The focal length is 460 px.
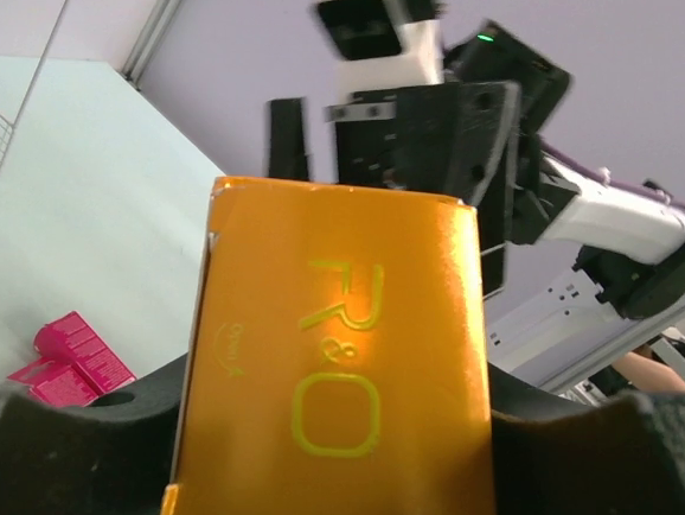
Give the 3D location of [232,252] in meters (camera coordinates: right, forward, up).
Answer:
(-0.016, 0.069, 0.001)

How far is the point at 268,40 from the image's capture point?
0.847 metres

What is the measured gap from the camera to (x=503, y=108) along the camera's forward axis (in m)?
0.202

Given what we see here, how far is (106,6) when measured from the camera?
75.2 cm

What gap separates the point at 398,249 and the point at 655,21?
2.824 feet

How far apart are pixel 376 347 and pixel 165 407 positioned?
33mm

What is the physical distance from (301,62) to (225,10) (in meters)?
0.172

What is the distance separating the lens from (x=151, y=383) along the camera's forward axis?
83 mm

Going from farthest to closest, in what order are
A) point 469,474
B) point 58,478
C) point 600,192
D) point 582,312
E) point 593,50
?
point 593,50 → point 582,312 → point 600,192 → point 469,474 → point 58,478

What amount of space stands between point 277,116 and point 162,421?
0.707 ft

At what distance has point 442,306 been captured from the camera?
6.9 cm

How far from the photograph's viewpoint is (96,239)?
1.798 feet

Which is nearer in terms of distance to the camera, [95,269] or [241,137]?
[95,269]

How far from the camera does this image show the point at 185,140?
0.850 m

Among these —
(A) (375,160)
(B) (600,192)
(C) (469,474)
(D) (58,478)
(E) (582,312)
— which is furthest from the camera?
(E) (582,312)

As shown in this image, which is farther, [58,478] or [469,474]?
[469,474]

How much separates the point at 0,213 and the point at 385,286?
558 mm

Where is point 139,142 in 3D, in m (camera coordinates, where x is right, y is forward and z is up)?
(-0.331, 0.745, 0.186)

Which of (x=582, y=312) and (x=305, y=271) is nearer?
(x=305, y=271)

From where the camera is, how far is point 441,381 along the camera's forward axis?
66 millimetres

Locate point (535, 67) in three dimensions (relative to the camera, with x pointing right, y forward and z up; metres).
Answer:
(0.114, 0.272, 0.112)

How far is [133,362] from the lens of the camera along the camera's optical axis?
1.545 ft

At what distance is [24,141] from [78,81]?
0.225 m
